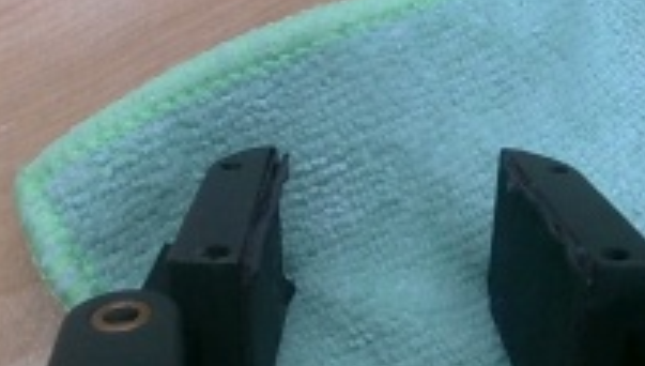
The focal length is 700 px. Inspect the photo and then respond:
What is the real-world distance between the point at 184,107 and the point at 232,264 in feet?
0.128

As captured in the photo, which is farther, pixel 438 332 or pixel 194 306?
pixel 438 332

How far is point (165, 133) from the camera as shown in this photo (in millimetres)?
104

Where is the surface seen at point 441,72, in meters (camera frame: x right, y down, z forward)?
(0.021, -0.019, 0.123)

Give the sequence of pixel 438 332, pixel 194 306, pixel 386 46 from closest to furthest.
1. pixel 194 306
2. pixel 438 332
3. pixel 386 46

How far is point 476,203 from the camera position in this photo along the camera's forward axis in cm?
10.8

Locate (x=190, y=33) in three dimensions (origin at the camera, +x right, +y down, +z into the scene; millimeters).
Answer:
(-24, -28, 133)

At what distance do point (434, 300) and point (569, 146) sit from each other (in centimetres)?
4.0

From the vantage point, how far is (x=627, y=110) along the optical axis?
0.125 meters

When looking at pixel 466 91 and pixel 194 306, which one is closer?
pixel 194 306

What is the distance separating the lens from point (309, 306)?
9.6 cm

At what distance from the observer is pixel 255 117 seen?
0.360ft

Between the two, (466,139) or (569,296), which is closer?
(569,296)

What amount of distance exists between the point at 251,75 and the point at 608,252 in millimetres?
62

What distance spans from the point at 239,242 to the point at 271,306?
1.2cm

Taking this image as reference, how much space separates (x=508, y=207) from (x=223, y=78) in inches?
1.89

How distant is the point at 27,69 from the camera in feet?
0.417

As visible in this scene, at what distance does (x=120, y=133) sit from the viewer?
4.04 inches

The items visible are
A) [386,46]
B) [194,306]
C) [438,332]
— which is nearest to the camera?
[194,306]

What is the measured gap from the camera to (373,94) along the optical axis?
0.382ft

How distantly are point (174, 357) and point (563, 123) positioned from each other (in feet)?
0.271

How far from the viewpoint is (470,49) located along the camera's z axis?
5.00 inches

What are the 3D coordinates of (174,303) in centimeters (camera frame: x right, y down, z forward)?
(-1.6, 1.3, 7.5)
